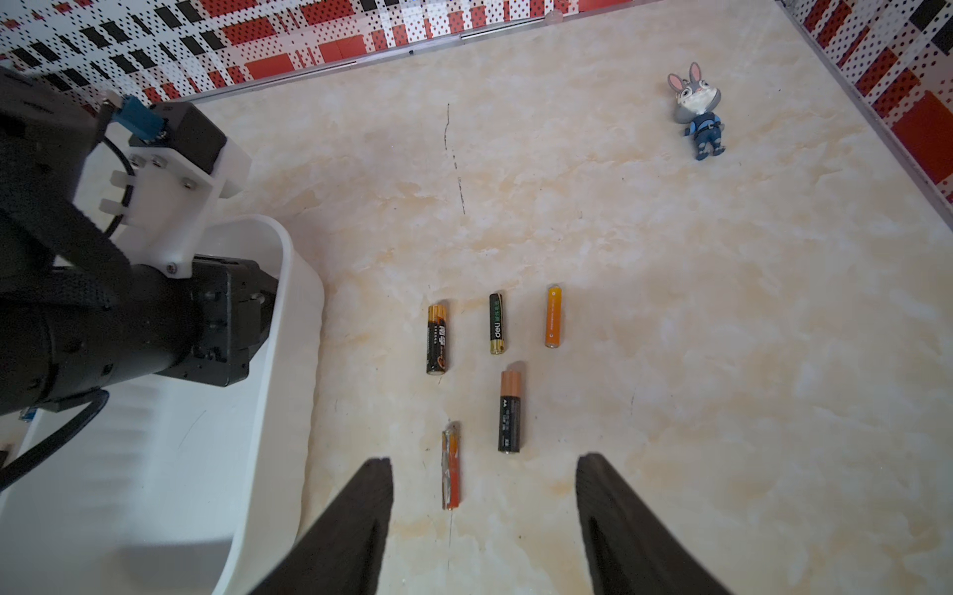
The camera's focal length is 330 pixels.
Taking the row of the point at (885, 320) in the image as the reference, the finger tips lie below it.
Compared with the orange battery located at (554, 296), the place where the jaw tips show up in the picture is lower.
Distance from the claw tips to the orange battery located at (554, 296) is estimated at 18 centimeters.
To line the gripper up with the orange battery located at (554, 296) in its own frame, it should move 5 centimeters to the right and 3 centimeters down.
